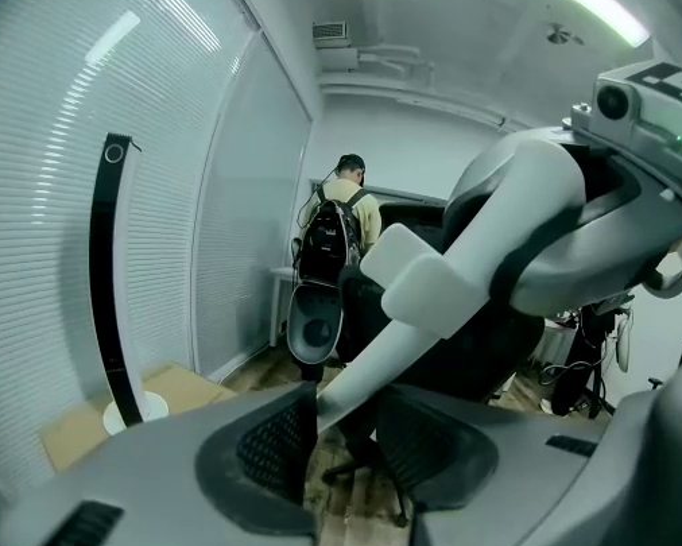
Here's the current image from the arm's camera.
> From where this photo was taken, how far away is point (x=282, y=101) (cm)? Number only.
139
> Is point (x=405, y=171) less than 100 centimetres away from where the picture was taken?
No
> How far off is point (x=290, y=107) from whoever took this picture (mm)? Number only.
1528
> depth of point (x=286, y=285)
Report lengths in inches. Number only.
79
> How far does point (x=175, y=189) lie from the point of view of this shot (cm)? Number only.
78
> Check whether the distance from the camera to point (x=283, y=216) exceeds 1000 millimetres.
Yes
